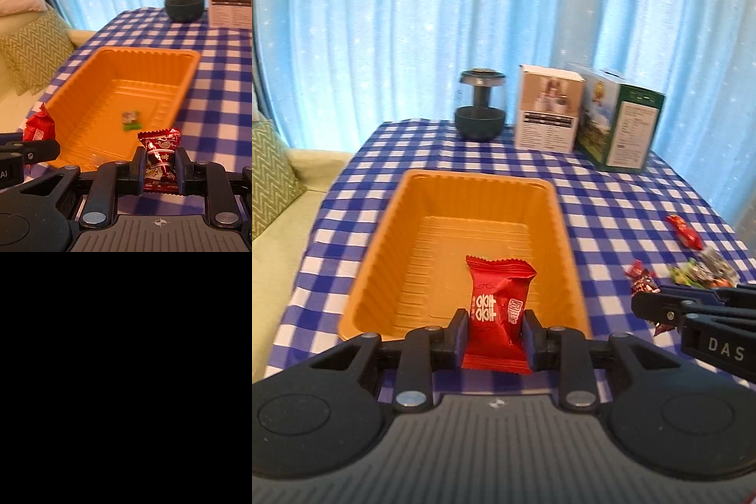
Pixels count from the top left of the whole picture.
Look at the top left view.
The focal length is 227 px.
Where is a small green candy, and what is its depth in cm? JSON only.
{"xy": [131, 120], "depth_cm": 35.6}
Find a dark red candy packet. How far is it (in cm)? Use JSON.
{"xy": [161, 155], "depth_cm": 13.7}
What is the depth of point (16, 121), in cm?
96.0
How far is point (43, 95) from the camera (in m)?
0.473
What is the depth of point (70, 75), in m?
0.523
